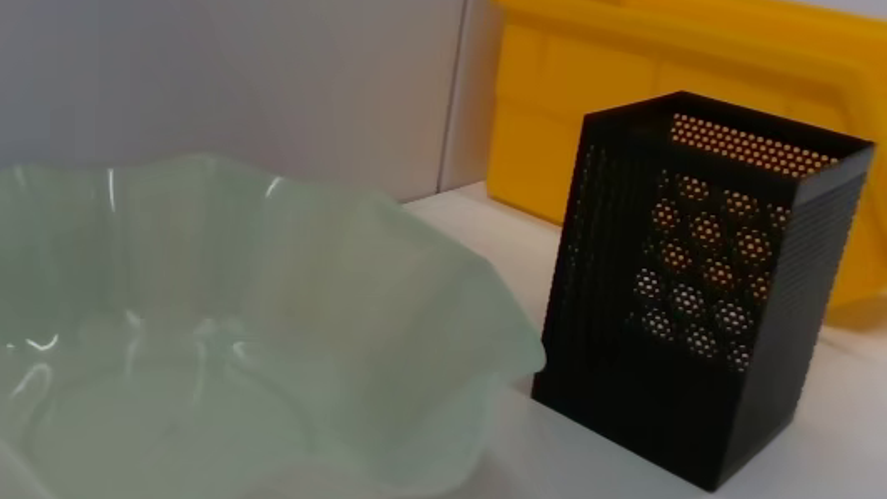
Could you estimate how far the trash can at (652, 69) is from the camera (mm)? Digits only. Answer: 478
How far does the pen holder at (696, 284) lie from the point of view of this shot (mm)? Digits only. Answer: 323
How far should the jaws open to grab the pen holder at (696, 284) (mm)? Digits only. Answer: 95
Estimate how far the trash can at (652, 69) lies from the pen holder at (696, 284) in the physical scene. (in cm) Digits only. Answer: 18.1
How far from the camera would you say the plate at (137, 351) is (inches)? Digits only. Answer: 14.7
